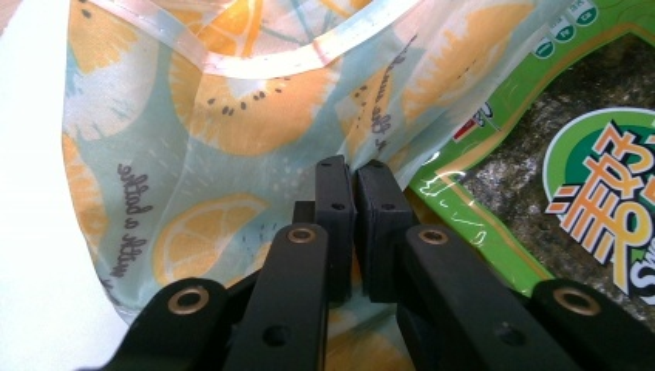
(1) Which is farther away in this picture, the surface at (583, 223) or the surface at (147, 353)? Answer in JSON.
Solution: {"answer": "surface at (583, 223)"}
(2) Which is farther away in this picture, the surface at (201, 101) or the surface at (584, 71)? Answer in JSON.
Solution: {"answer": "surface at (584, 71)"}
(3) What's the 3D distance the surface at (285, 135) to the surface at (147, 353) in cm? Answer in JSON.
Solution: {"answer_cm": 5.7}
